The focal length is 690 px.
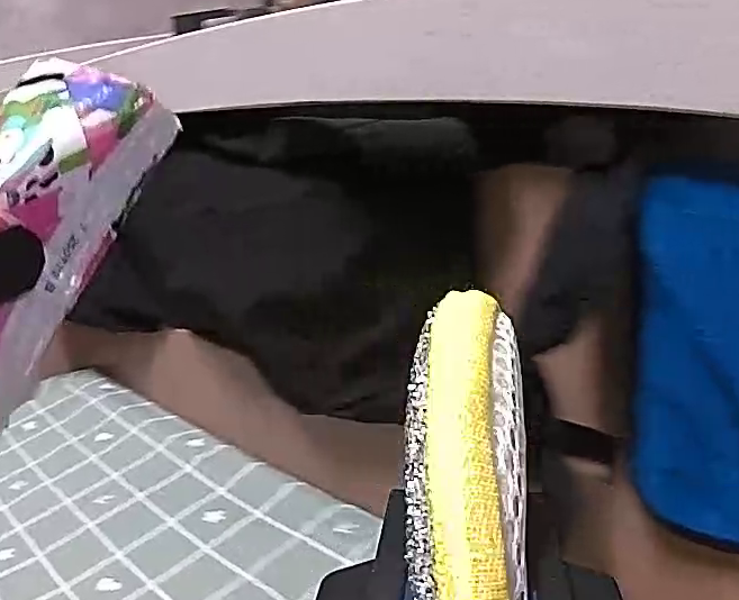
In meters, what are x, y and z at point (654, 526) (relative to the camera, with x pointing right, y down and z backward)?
(0.140, 0.114, -0.312)

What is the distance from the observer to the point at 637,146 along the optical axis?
0.855 feet

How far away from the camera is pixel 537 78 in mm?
264

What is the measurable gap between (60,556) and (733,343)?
1.526ft

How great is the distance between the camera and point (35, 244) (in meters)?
0.17

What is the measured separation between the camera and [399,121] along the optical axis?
30.4cm

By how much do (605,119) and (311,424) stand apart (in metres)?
0.31

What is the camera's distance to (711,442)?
26.6cm

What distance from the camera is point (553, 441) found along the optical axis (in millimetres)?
289

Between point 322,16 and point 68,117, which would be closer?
point 68,117

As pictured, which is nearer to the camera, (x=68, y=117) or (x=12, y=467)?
(x=68, y=117)

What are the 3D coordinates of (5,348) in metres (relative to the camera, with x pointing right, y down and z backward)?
(-0.100, 0.012, -0.170)

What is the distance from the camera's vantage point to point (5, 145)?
0.17 meters

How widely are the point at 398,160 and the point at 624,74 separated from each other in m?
0.11

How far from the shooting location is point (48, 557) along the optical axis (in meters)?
0.46

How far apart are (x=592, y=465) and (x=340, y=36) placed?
0.25 metres

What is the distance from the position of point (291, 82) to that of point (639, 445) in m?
0.26

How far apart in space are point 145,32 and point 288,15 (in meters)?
0.84

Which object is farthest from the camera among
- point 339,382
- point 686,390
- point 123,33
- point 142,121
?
point 123,33

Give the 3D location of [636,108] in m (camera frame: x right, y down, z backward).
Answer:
(0.098, -0.073, -0.240)

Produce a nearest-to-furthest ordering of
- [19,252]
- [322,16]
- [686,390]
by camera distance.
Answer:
[19,252] < [686,390] < [322,16]

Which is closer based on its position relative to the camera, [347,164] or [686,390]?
[686,390]

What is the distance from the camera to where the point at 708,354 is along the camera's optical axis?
25.7cm
